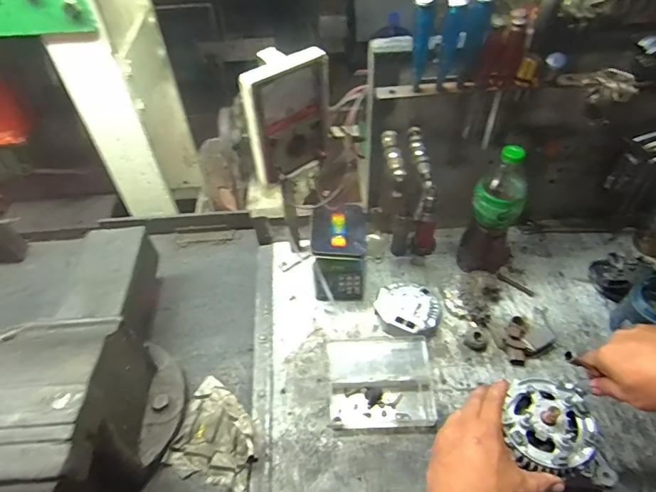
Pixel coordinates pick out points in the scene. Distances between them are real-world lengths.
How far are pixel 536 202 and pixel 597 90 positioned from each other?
31.1cm

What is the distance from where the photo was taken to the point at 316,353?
783mm

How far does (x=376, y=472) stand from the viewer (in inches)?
25.72

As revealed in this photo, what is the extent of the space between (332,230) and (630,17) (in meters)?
0.527

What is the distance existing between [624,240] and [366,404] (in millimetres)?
625

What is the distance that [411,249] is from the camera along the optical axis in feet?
3.013

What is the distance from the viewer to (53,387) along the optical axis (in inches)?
19.99

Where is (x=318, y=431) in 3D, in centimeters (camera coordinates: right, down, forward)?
(-1.5, 28.2, 69.5)

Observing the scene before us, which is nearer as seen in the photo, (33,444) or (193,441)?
(33,444)

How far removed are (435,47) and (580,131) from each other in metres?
0.304

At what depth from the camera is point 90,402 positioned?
0.504 meters

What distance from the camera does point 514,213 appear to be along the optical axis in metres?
0.727

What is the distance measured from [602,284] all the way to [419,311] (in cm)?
33.0

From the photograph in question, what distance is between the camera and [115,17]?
103.6 cm

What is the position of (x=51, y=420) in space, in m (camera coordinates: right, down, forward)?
(-0.285, 0.180, 0.472)

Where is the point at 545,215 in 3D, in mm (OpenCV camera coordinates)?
(456, -63, 958)

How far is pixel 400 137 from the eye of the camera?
0.749 m

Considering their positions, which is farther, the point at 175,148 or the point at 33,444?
the point at 175,148

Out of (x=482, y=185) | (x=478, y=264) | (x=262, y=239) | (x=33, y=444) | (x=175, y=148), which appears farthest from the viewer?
(x=175, y=148)

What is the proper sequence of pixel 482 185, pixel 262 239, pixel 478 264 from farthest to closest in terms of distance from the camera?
pixel 262 239
pixel 478 264
pixel 482 185

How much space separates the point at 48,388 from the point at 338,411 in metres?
0.394

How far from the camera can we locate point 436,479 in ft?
1.700

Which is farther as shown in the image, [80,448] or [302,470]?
[302,470]
